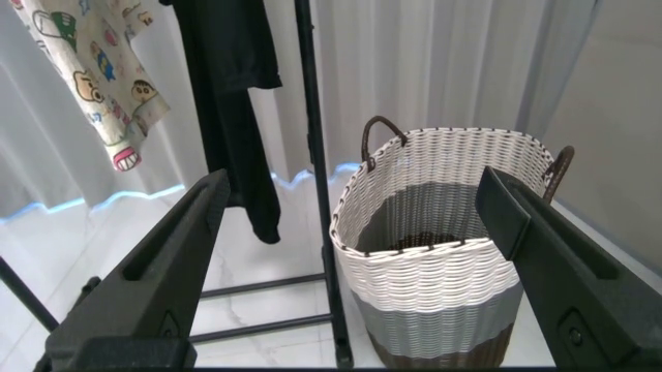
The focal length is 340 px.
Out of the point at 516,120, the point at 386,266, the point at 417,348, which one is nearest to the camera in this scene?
the point at 386,266

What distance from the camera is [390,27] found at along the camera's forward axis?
1049 mm

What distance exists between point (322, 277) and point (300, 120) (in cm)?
55.2

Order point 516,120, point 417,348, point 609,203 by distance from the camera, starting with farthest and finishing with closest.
1. point 516,120
2. point 609,203
3. point 417,348

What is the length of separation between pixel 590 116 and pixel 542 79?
0.684 ft

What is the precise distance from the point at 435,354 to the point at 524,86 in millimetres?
1038

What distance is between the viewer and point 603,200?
1.06m

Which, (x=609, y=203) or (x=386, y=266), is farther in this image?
(x=609, y=203)

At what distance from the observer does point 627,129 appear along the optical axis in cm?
97.6

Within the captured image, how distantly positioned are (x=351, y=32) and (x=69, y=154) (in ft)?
3.53

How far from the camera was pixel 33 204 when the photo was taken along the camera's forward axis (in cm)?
126.3

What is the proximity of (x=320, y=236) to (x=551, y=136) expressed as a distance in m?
0.94

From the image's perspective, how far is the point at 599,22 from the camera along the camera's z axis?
1040mm

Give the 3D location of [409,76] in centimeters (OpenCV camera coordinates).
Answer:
(27.4, -37.3, 114.9)

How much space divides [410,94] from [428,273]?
0.86 metres

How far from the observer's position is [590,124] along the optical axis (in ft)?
3.58

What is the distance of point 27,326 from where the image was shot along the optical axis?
919 millimetres

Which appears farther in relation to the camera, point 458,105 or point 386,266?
point 458,105

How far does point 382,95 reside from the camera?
1177 millimetres

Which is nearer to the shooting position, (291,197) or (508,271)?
(508,271)

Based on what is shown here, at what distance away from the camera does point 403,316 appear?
54.2 cm

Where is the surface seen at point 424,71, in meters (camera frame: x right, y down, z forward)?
(0.326, -0.389, 1.144)

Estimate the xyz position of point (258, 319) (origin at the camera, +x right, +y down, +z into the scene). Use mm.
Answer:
(-195, 369, 917)
